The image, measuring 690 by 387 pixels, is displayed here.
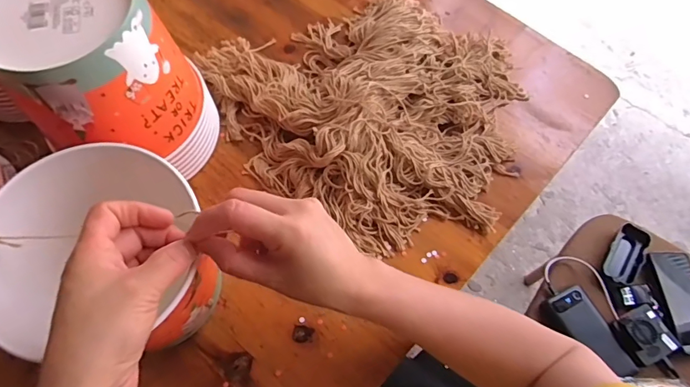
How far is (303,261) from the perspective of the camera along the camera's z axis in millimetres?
298

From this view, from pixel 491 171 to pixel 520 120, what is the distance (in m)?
0.086

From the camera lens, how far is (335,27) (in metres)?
0.576

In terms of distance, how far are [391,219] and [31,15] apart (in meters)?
0.354

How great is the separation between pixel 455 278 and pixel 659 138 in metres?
1.221

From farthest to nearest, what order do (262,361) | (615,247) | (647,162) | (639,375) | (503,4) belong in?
1. (503,4)
2. (647,162)
3. (615,247)
4. (639,375)
5. (262,361)

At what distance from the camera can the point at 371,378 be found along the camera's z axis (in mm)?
404

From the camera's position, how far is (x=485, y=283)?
1.149 m

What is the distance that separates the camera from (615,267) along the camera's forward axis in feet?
2.477

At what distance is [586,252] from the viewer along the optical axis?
0.769 meters

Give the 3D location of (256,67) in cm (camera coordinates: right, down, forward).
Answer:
(-10.2, -14.5, 52.4)

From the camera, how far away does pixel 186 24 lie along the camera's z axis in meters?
0.582

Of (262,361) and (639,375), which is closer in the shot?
(262,361)

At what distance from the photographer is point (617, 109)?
134.7 centimetres

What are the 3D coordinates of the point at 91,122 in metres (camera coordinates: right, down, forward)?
(-0.211, -0.059, 0.375)

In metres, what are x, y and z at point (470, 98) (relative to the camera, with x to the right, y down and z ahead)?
(0.142, -0.107, 0.510)

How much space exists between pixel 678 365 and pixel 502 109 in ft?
1.664

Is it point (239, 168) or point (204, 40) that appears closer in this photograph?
point (239, 168)

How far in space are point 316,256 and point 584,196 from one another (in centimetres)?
116.9

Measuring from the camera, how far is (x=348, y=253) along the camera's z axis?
0.334 m

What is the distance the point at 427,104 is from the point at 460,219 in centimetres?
13.3

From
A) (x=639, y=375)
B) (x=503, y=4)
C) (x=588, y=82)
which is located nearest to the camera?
(x=588, y=82)

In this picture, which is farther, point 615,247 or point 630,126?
point 630,126
